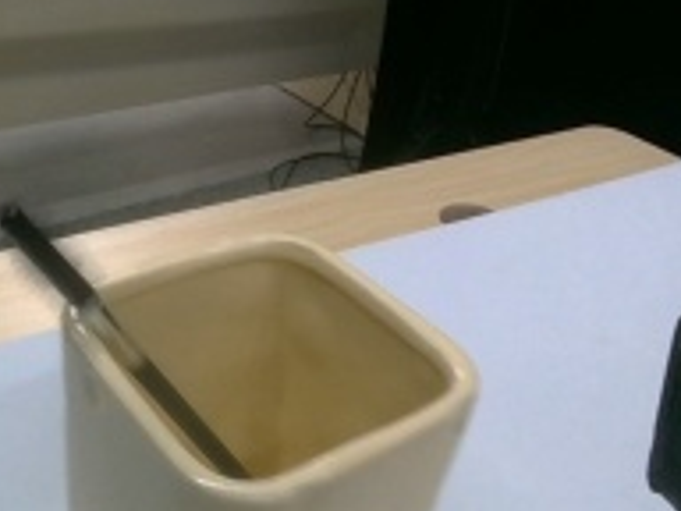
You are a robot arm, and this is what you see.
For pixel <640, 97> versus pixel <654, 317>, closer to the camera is pixel <654, 317>.
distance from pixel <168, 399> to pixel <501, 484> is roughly 0.181m
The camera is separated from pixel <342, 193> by 0.531m.
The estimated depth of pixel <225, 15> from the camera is 1.597m.
